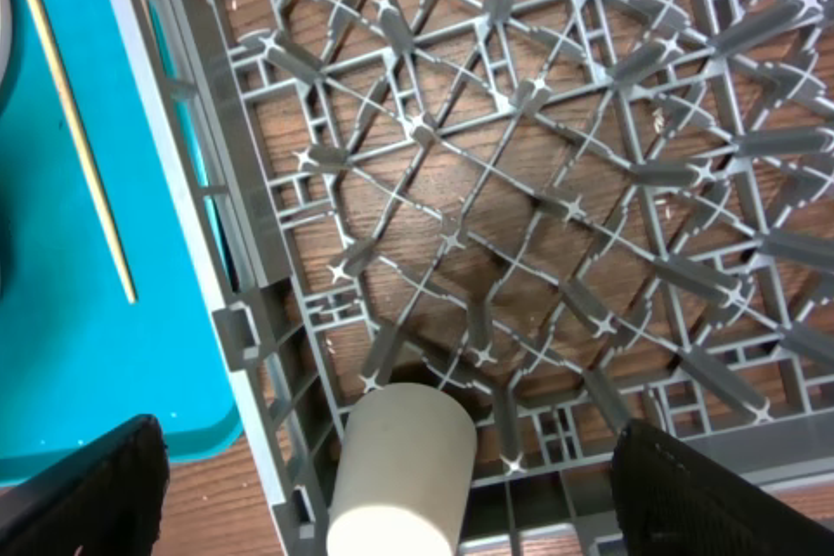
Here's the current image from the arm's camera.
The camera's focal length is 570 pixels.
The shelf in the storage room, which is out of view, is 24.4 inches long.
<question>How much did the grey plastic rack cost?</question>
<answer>I can't tell that from the photo.</answer>
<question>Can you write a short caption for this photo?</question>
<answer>A pale cup lies in a grey plastic rack on a wooden surface, beside a bright blue tray.</answer>
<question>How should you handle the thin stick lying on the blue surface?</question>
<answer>Pinch it lightly so it doesn't snap.</answer>
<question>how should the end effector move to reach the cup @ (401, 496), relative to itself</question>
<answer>You'd move 0.6 centimetres right, 13.4 centimetres down and 10.7 centimetres forward.</answer>
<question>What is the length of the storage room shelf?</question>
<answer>24.4 inches</answer>
